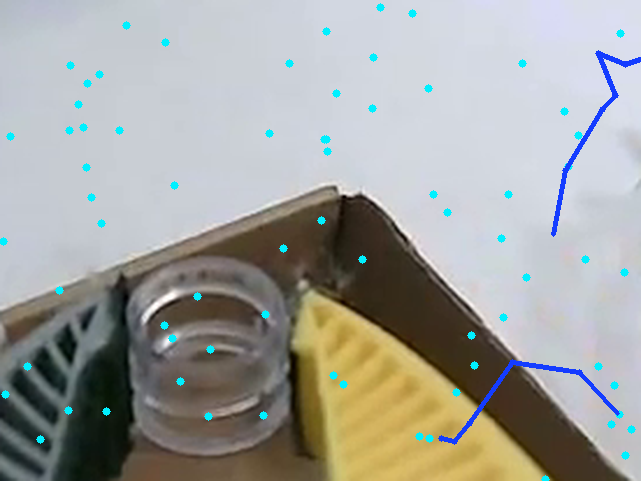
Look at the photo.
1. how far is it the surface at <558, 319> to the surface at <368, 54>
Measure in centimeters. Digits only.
10.4
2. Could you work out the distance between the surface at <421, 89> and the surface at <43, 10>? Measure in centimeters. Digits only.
12.0
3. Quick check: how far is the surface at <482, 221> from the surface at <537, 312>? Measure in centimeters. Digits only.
3.0
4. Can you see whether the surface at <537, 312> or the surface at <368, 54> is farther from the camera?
surface at <368, 54>
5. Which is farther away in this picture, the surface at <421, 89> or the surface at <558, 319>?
surface at <421, 89>
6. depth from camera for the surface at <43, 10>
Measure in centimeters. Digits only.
31.7
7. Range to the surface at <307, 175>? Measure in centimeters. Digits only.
29.3
